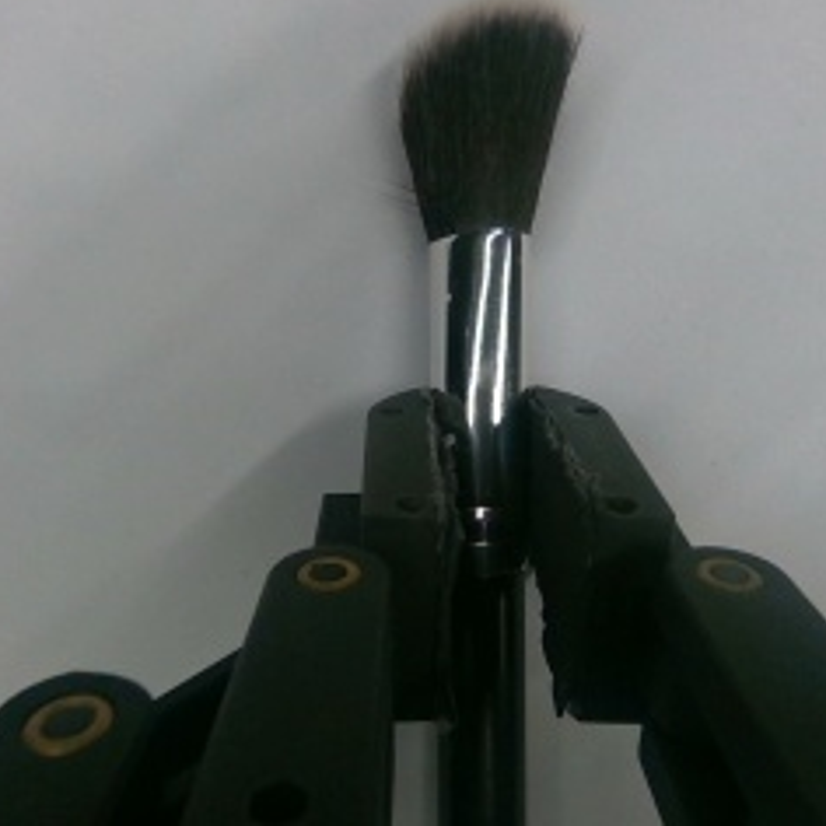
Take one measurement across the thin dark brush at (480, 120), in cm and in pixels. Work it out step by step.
Physical size ≈ 1.9 cm
Edge pixels: (405, 101), (551, 138)
Size in the image = √((551 − 405)² + (138 − 101)²) = 151 px
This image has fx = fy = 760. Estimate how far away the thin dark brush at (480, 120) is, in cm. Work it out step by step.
Depth = focal length × physical size ÷ size in the image = 760 × 1.9 ÷ 151 = 9.6 cm
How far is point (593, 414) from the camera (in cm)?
8.9
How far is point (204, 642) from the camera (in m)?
0.114
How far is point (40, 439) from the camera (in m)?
0.118
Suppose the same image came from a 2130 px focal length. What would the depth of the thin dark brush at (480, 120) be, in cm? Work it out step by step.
Depth = focal length × physical size ÷ size in the image = 2130 × 1.9 ÷ 151 = 26.8 cm
